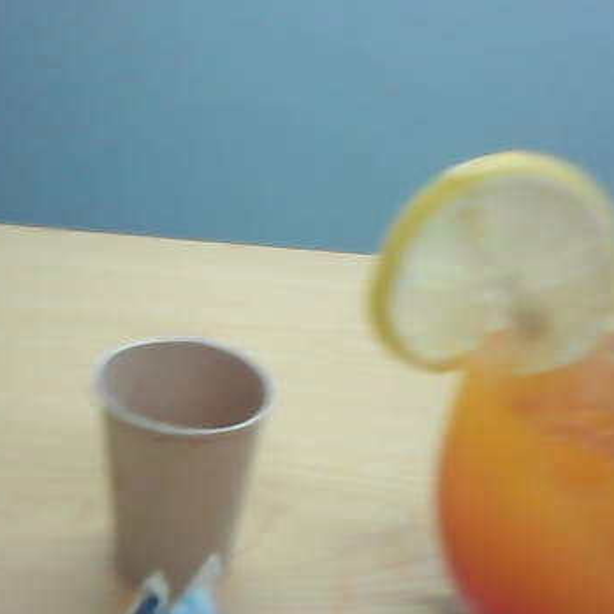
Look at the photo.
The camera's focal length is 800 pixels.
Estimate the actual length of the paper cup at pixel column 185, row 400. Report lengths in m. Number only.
0.096
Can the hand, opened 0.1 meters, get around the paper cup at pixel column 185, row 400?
Yes
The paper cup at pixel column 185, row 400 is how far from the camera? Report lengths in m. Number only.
0.365
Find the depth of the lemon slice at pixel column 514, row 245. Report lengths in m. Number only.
0.174
